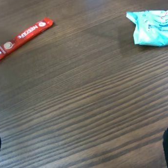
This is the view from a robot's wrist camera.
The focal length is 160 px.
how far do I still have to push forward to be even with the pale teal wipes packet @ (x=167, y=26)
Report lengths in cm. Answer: 21 cm
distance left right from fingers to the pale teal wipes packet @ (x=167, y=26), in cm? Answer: 15 cm right
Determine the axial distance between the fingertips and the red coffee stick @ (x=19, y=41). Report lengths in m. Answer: 0.25 m
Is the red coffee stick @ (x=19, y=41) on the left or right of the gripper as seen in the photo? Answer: Left
